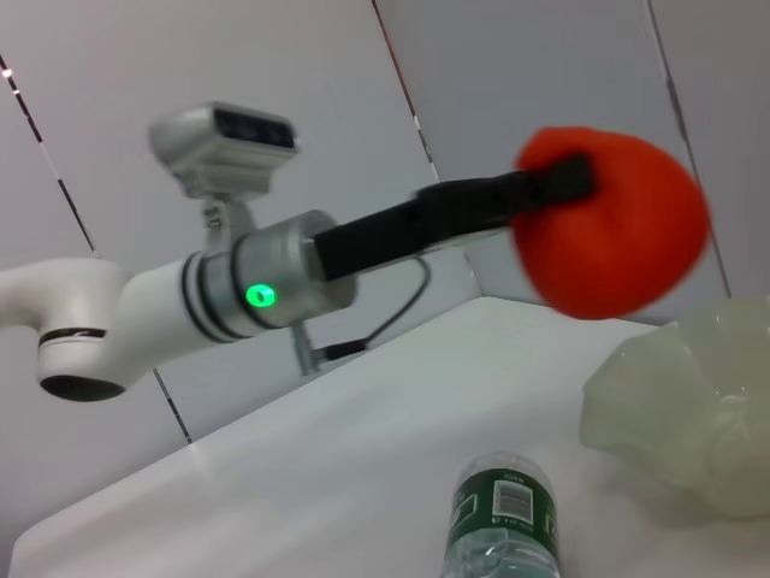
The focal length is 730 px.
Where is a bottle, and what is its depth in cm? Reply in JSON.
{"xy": [505, 524], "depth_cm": 36.8}
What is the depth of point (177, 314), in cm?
42.4
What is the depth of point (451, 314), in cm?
92.8
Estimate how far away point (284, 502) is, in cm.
60.9
